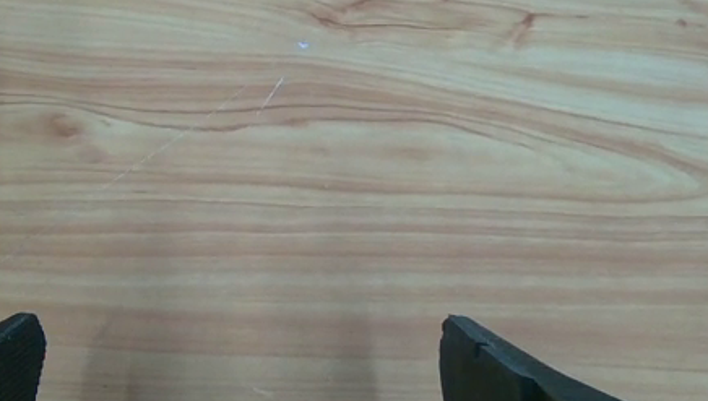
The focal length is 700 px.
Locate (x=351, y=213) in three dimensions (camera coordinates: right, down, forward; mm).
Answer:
(-1, 4, 214)

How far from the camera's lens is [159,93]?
0.212 metres

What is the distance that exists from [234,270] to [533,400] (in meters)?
0.112

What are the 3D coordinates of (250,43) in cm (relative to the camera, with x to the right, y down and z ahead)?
(-3.4, -5.2, 23.0)

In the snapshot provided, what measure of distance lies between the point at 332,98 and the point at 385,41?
3.2 cm

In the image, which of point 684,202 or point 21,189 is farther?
point 684,202

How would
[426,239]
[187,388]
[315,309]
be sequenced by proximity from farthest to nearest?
[426,239]
[315,309]
[187,388]

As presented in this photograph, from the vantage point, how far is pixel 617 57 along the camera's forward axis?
274 millimetres

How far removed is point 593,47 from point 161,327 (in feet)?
0.619

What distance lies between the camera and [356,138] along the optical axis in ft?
0.741

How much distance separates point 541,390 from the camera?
102 millimetres

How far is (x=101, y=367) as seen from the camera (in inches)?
6.79

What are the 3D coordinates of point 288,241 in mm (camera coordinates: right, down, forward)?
(-20, 12, 204)

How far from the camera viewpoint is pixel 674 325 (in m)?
0.230

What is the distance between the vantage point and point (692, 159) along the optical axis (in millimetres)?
262

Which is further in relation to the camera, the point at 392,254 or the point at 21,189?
the point at 392,254

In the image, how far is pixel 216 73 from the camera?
22.1 centimetres

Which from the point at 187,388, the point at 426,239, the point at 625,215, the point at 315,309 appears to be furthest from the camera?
the point at 625,215

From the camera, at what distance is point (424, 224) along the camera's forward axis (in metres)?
0.219

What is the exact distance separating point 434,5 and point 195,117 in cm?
10.0

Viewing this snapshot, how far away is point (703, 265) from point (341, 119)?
5.06 inches

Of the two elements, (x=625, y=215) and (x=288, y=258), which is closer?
(x=288, y=258)

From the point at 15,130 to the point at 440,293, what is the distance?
5.25 inches
